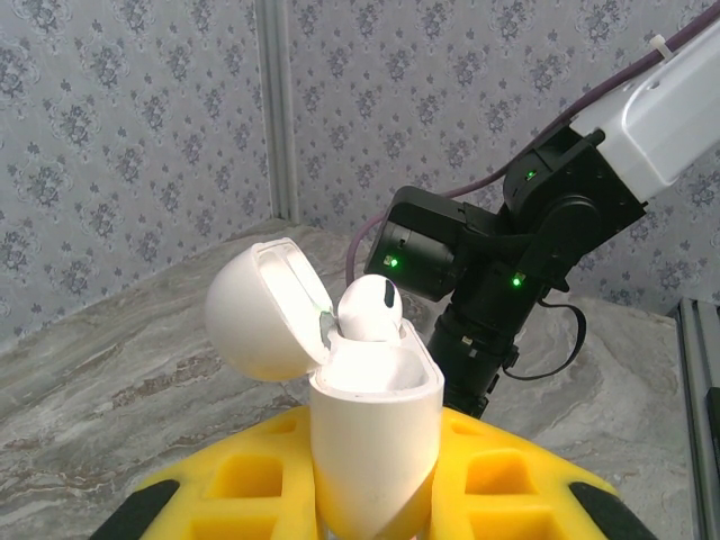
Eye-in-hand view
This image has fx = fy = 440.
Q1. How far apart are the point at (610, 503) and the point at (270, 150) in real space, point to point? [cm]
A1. around 89.7 cm

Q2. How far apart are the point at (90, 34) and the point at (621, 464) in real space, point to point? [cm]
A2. around 76.4 cm

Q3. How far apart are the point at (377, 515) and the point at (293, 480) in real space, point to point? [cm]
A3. around 1.3 cm

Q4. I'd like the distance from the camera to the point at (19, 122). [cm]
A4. around 50.8 cm

